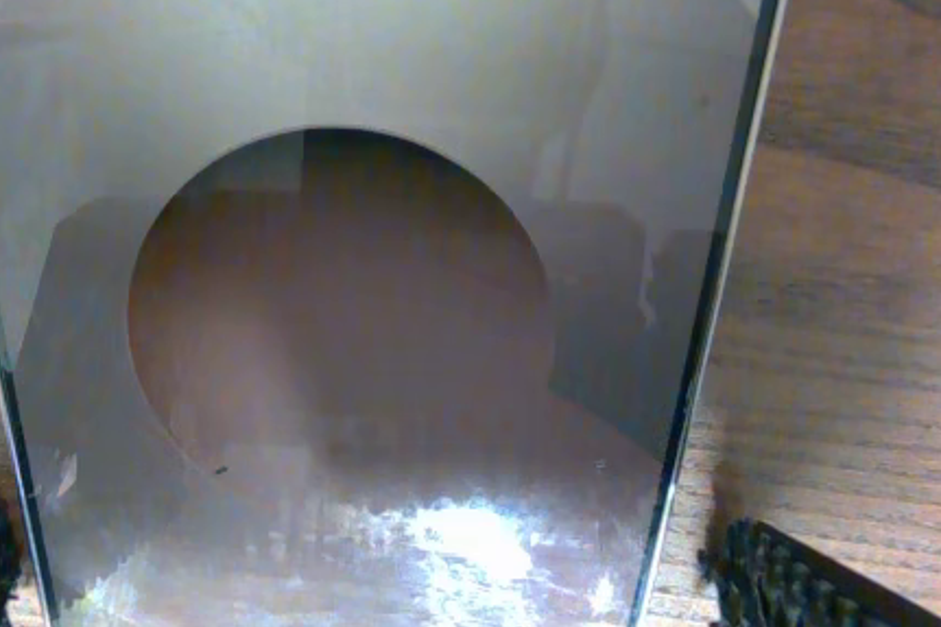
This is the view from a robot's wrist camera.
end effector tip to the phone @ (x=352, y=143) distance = 5.6 centimetres
